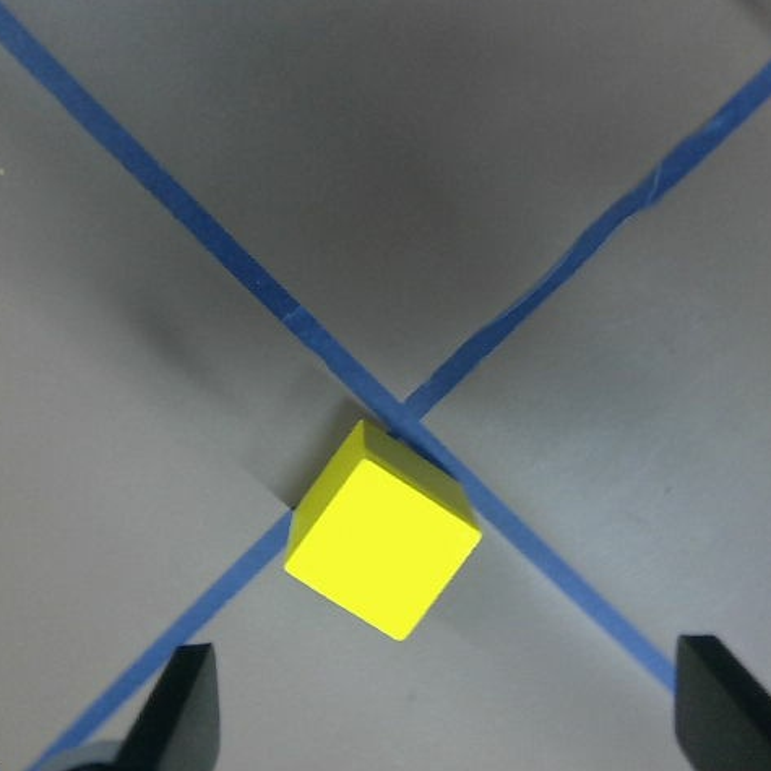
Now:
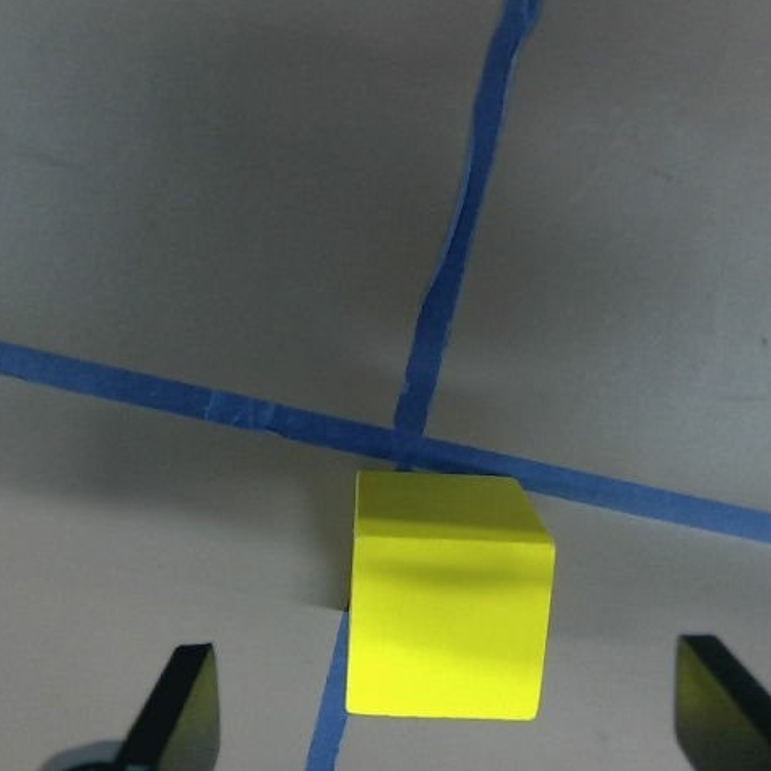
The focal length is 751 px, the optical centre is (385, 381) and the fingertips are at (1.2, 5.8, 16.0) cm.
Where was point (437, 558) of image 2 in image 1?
[404, 502]
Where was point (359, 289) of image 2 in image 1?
[439, 300]
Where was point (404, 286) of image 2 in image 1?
[470, 315]
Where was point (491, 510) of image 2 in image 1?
[445, 493]
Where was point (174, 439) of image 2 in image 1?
[252, 322]
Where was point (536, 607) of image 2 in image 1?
[444, 571]
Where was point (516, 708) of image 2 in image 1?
[393, 628]
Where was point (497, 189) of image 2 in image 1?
[565, 293]
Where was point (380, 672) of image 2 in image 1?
[322, 554]
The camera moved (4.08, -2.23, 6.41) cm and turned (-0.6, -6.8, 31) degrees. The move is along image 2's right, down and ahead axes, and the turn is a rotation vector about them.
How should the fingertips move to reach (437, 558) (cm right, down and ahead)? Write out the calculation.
Same point in image 1: (404, 502)
Lens distortion: small
Without the rotation = (404, 502) rotated by (0.6, 6.8, -31) degrees = (548, 445)
Parallax in y = 445 - 558 = -113 px
Pixels from centre = 445 - 381 = 64 px
Depth = (focal length · move down - pixels from centre · move ahead) / parallax = (751 · (-2.23) - 64 · 6.41) / (-113) = (-1674.73 - 410.24) / (-113) = -2084.97 / (-113) = 18.5 cm
Right of the camera = (x - centre x) · depth / focal length = (437 - 385) · 18.5 / 751 = 1.3 cm
Down from the camera = (y - centre y) · depth / focal length = (558 - 381) · 18.5 / 751 = 4.4 cm
From the fingertips = (right, down, depth) - fingertips = (1.3, 4.4, 18.5) - (1.2, 5.8, 16.0) = (0.1, -1.4, 2.5) cm
Between the fingers? no
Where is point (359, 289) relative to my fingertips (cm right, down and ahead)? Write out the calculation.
Same point in image 1: (439, 300)
Lens distortion: small
Without the rotation = (439, 300) rotated by (0.6, 6.8, -31) degrees = (473, 251)
Parallax in x = 473 - 359 = 114 px
Pixels from centre = 473 - 385 = 88 px
Depth = (focal length · move right - pixels from centre · move ahead) / parallax = (751 · 4.08 - 88 · 6.41) / 114 = (3064.08 - 564.08) / 114 = 2500 / 114 = 21.9 cm
Right of the camera = (x - centre x) · depth / focal length = (359 - 385) · 21.9 / 751 = -0.8 cm
Down from the camera = (y - centre y) · depth / focal length = (289 - 381) · 21.9 / 751 = -2.7 cm
From the fingertips = (right, down, depth) - fingertips = (-0.8, -2.7, 21.9) - (1.2, 5.8, 16.0) = (-2.0, -8.5, 5.9) cm
Between the fingers? no
